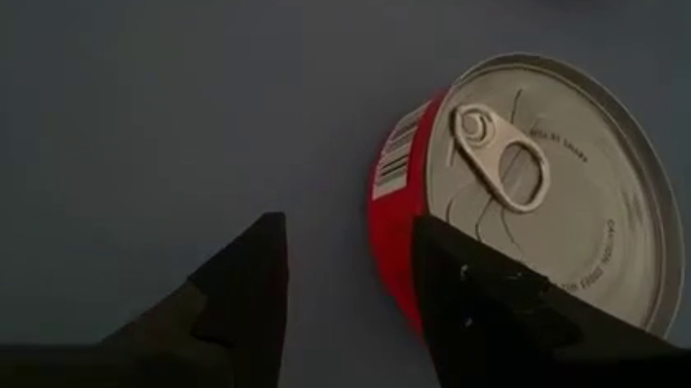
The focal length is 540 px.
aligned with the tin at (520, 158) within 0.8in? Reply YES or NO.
NO

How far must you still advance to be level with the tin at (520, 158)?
Around 3.4cm forward.

